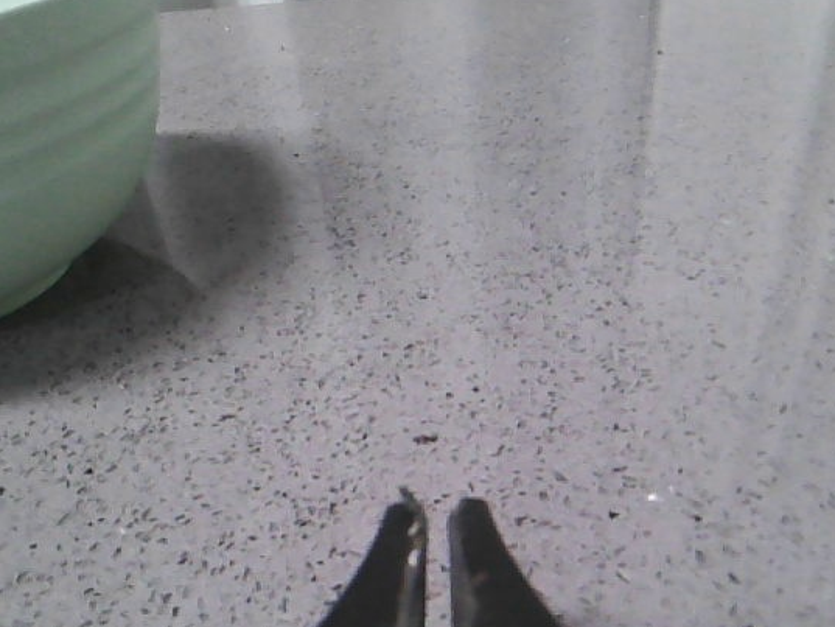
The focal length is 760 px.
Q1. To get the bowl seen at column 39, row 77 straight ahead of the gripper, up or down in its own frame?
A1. up

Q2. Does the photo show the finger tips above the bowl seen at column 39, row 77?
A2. no

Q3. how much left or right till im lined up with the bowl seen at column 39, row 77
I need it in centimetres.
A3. left by 9.5cm

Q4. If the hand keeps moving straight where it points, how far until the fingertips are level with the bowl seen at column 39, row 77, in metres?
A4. about 0.105m

